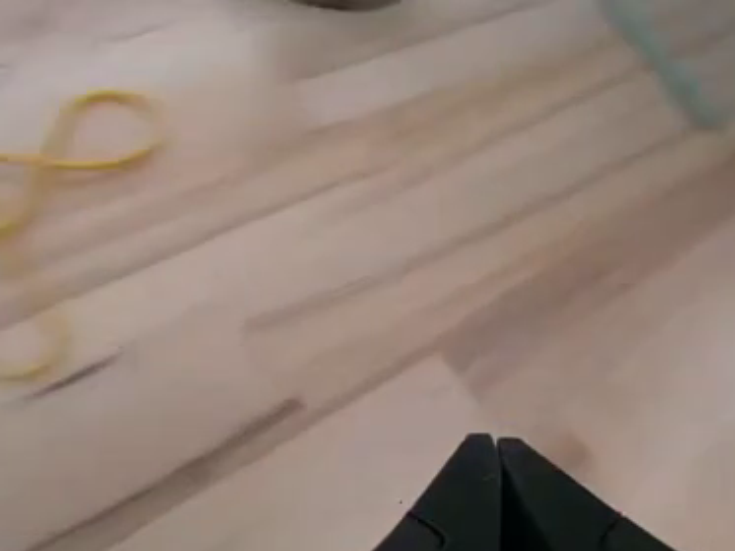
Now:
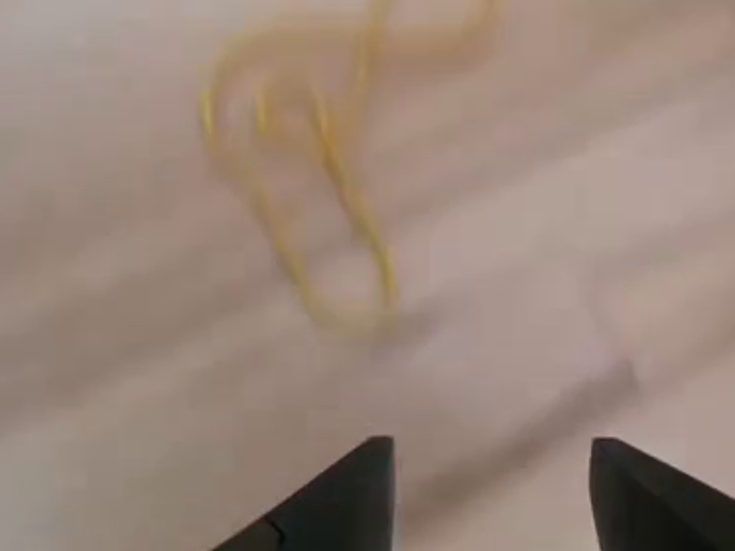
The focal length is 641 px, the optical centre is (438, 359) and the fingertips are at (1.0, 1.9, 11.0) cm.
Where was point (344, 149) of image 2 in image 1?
[15, 242]
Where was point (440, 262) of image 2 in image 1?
[111, 323]
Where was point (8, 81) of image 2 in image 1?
out of view
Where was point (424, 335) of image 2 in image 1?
[96, 382]
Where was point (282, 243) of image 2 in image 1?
out of view
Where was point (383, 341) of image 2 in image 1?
[52, 390]
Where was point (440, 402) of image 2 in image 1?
[111, 439]
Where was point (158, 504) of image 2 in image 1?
out of view
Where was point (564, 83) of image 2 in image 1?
[224, 185]
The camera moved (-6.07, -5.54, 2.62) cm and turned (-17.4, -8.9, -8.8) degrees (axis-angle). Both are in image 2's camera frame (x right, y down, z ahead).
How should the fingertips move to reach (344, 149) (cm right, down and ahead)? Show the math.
Same point in image 1: (15, 242)
Lens distortion: small
Corrected for the turn = (15, 242) rotated by (17.4, 8.9, 8.8) degrees = (143, -18)
Disparity in x = 143 - 344 = -201 px
Pixels from centre = 143 - 438 = -295 px
Depth = (focal length * move right - pixels from centre * move ahead) / disparity = (641 * (-6.07) - (-295) * 2.62) / (-201) = (-3890.87 - (-772.9)) / (-201) = -3117.97 / (-201) = 15.5 cm
Right of the camera = (x - centre x) * depth / focal length = (344 - 438) * 15.5 / 641 = -2.3 cm
Down from the camera = (y - centre y) * depth / focal length = (149 - 359) * 15.5 / 641 = -5.1 cm
Offset = (right, down, depth) - fingertips = (-2.3, -5.1, 15.5) - (1.0, 1.9, 11.0) = (-3.3, -7.0, 4.5) cm
Between the fingers? no
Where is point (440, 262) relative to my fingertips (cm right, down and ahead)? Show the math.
Same point in image 1: (111, 323)
Lens distortion: small
Corrected for the turn = (111, 323) rotated by (17.4, 8.9, 8.8) degrees = (233, 83)
Disparity in x = 233 - 440 = -207 px
Pixels from centre = 233 - 438 = -205 px
Depth = (focal length * move right - pixels from centre * move ahead) / disparity = (641 * (-6.07) - (-205) * 2.62) / (-207) = (-3890.87 - (-537.1)) / (-207) = -3353.77 / (-207) = 16.2 cm
Right of the camera = (x - centre x) * depth / focal length = (440 - 438) * 16.2 / 641 = 0.1 cm
Down from the camera = (y - centre y) * depth / focal length = (262 - 359) * 16.2 / 641 = -2.5 cm
Offset = (right, down, depth) - fingertips = (0.1, -2.5, 16.2) - (1.0, 1.9, 11.0) = (-0.9, -4.4, 5.2) cm
Between the fingers? no
